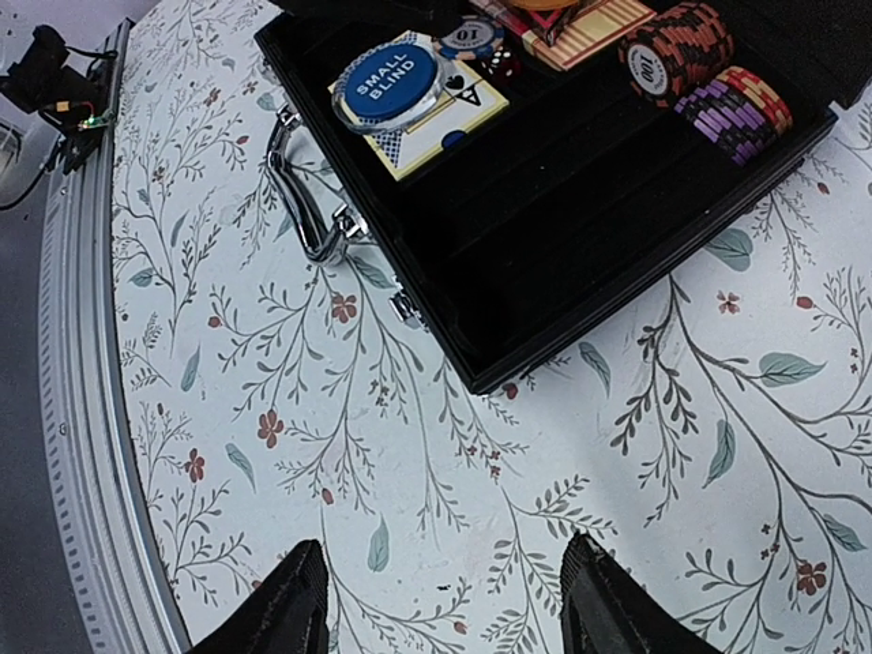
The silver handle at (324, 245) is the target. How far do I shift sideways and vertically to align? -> left by 5.6cm and up by 2.8cm
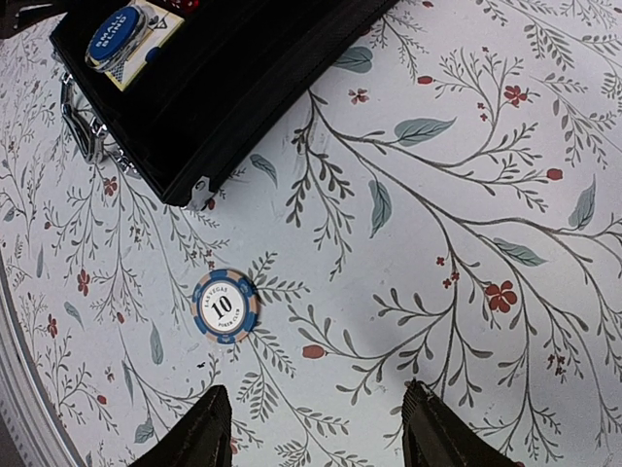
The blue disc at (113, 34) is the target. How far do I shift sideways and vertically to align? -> left by 14.6cm and up by 14.0cm
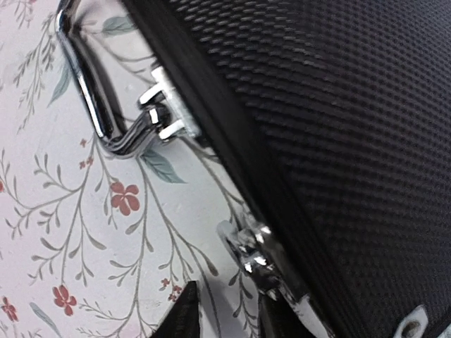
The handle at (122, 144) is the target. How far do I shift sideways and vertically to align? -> left by 4.6cm and up by 5.5cm
